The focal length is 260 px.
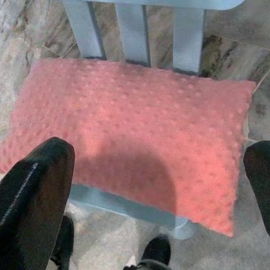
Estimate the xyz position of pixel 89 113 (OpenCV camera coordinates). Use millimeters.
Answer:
(-72, -35, 415)

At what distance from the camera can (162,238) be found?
2.224ft

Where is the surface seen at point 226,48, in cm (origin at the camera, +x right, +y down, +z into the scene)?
(28.7, -27.1, 81.7)

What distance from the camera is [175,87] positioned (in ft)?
1.330

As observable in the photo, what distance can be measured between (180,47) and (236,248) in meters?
0.501

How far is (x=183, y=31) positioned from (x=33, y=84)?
0.281 metres

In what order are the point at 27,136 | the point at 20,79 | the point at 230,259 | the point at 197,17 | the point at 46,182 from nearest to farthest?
1. the point at 46,182
2. the point at 197,17
3. the point at 27,136
4. the point at 230,259
5. the point at 20,79

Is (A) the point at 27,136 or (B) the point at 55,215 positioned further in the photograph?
(A) the point at 27,136

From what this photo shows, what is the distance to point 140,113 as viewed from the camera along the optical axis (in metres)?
0.394

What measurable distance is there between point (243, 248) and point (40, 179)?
0.684 metres

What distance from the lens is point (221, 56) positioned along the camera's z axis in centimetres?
81.3

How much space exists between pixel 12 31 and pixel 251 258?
1100 mm

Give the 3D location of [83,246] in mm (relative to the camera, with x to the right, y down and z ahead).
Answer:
(-140, 301, 714)

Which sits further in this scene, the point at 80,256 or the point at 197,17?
the point at 80,256

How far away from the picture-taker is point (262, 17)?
0.829m

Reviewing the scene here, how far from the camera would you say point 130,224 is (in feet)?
2.313

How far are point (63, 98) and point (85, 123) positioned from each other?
2.63 inches

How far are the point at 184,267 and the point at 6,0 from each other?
46.43 inches

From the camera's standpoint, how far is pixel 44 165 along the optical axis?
73mm

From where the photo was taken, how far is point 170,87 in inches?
16.01

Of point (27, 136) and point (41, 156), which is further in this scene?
point (27, 136)

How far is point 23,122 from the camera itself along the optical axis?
0.457 meters

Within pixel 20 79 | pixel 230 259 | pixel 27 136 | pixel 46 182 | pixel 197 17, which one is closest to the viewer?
pixel 46 182
